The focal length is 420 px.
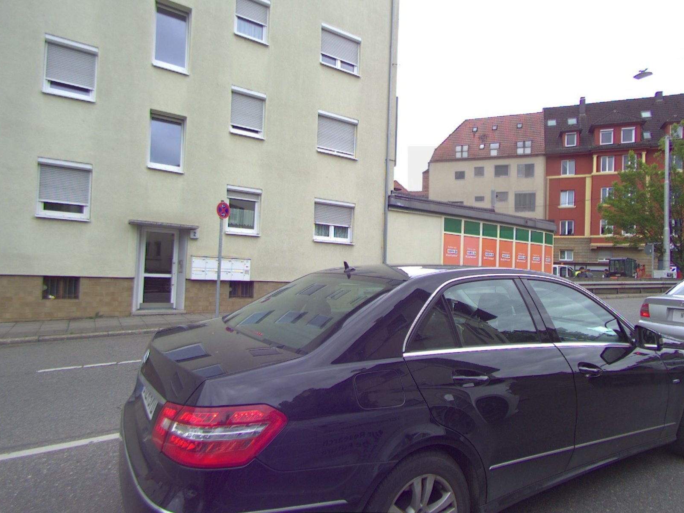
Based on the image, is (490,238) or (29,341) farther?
(490,238)

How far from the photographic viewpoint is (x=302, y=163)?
546 inches

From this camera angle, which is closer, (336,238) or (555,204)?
(336,238)

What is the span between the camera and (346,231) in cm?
1503

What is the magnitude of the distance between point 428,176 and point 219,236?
145ft

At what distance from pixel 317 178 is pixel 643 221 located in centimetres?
2343

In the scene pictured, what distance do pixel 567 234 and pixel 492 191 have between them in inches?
374

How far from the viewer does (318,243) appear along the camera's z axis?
559 inches

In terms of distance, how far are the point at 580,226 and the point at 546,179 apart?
6.29 metres

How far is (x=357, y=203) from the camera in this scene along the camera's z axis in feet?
49.5

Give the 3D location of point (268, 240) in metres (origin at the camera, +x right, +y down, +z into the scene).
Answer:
(-2.30, -0.48, 13.30)

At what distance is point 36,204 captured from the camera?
10.3 meters

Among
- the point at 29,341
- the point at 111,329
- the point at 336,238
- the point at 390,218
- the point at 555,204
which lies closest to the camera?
the point at 29,341

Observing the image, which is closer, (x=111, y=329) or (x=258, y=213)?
(x=111, y=329)

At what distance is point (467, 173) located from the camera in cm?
5128

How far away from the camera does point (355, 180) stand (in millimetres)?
15057

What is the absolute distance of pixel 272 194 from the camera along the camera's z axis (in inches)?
526

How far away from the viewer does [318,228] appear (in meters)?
14.6

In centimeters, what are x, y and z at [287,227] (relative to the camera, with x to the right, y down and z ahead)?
(-175, -89, 1359)

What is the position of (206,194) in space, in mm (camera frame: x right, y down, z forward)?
(-3928, -1723, 12258)

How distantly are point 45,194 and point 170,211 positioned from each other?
284 centimetres

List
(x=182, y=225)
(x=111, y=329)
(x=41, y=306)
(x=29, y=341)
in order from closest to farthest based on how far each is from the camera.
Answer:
(x=29, y=341)
(x=111, y=329)
(x=41, y=306)
(x=182, y=225)

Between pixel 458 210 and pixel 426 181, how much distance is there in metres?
36.7
